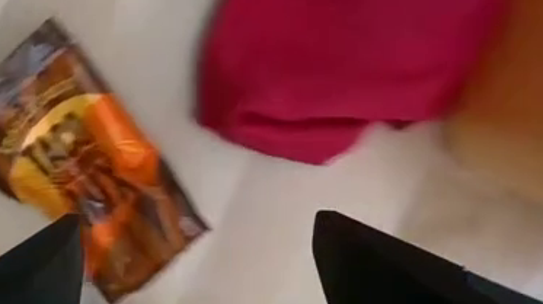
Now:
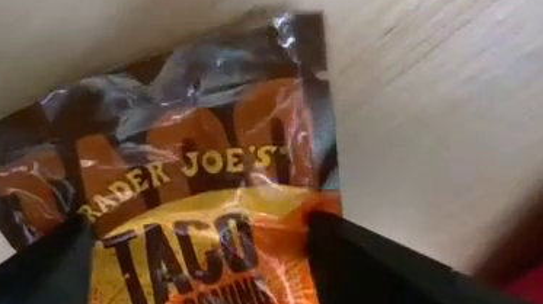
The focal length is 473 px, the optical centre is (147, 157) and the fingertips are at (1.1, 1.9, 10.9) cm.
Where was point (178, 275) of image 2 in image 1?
[60, 155]
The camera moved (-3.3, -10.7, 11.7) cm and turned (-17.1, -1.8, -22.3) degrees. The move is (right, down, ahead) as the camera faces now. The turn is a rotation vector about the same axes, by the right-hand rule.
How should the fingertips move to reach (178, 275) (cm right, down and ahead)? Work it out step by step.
In image 1: (60, 155)
Lens distortion: small
Corrected for the turn = (60, 155) rotated by (17.1, 1.8, 22.3) degrees = (106, -19)
Disparity in y = -19 - 275 = -294 px
Pixels from centre = -19 - 157 = -176 px
Depth = (focal length * move down - pixels from centre * move ahead) / disparity = (473 * (-10.7) - (-176) * 11.7) / (-294) = (-5061.1 - (-2059.2)) / (-294) = -3001.9 / (-294) = 10.2 cm
Right of the camera = (x - centre x) * depth / focal length = (178 - 147) * 10.2 / 473 = 0.7 cm
Down from the camera = (y - centre y) * depth / focal length = (275 - 157) * 10.2 / 473 = 2.5 cm
Offset = (right, down, depth) - fingertips = (0.7, 2.5, 10.2) - (1.1, 1.9, 10.9) = (-0.4, 0.6, -0.7) cm
Between the fingers? yes
